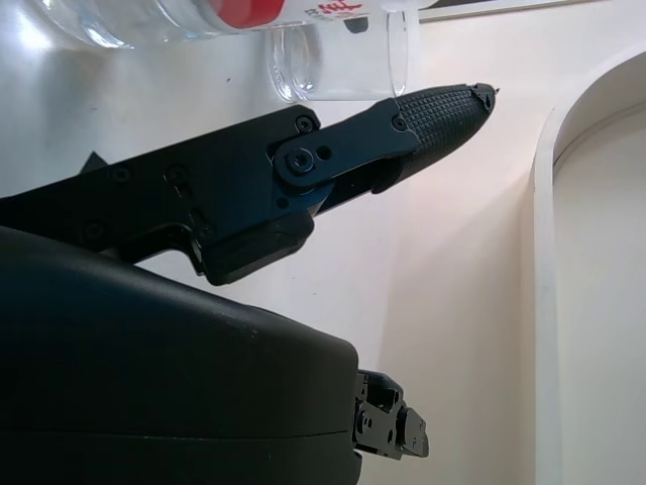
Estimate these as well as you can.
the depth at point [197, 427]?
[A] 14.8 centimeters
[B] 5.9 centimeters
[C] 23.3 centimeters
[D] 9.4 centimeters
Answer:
B
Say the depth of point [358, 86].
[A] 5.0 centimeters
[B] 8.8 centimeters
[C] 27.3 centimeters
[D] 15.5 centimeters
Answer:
C
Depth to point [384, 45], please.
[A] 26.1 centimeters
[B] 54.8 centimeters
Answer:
A
